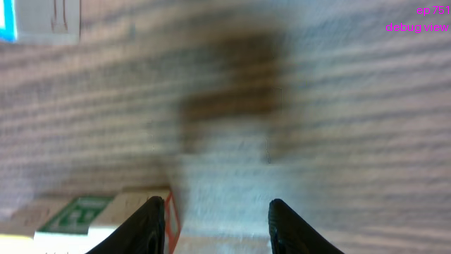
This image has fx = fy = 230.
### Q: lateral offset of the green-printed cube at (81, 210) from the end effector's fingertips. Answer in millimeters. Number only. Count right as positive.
-76

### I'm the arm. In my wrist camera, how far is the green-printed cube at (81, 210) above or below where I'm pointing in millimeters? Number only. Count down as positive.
21

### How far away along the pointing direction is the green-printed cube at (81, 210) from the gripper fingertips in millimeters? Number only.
20

